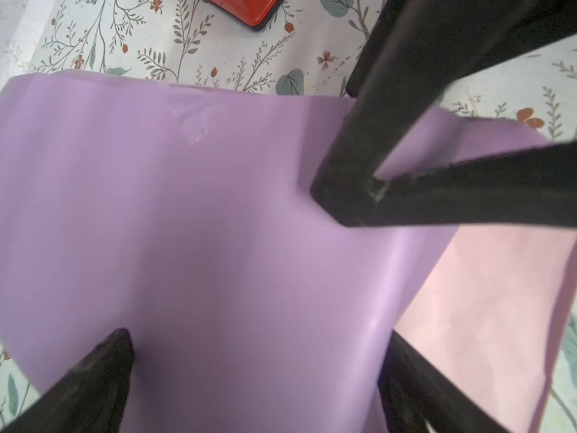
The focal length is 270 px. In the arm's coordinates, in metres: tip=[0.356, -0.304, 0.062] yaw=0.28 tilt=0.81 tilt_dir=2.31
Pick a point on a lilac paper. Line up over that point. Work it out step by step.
Lilac paper: pixel (142, 217)
Going straight down, the gripper lands at: (305, 313)
Offset right in the picture: about -0.031 m
Offset up in the picture: about 0.039 m
Picture right, in the arm's axes = (cos(yaw), sin(yaw)) = (cos(0.28), sin(0.28)) = (0.961, 0.276)
Picture up, in the arm's axes = (-sin(yaw), cos(yaw)) = (-0.276, 0.961)
Move = offset right * picture right + offset up * picture up = -0.031 * (0.961, 0.276) + 0.039 * (-0.276, 0.961) = (-0.041, 0.029) m
Target = tip + move = (0.356, -0.304) + (-0.041, 0.029) = (0.315, -0.275) m
Length of the move = sqrt((-0.041)^2 + 0.029^2) = 0.050 m
Already lined up (within 0.02 m)? 0.050 >= 0.02, so no
